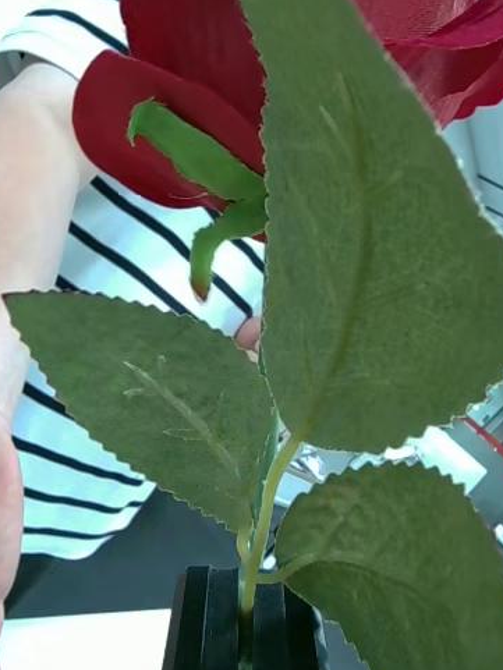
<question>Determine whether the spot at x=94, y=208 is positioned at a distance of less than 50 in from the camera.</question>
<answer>Yes.</answer>
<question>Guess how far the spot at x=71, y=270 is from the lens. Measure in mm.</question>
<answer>586 mm.</answer>
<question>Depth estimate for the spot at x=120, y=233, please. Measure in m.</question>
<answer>0.594 m.</answer>
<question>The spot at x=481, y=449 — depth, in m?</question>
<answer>5.055 m.</answer>
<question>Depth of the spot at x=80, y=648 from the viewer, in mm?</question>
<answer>655 mm.</answer>
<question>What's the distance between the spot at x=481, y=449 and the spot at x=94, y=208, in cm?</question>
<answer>515.3 cm.</answer>
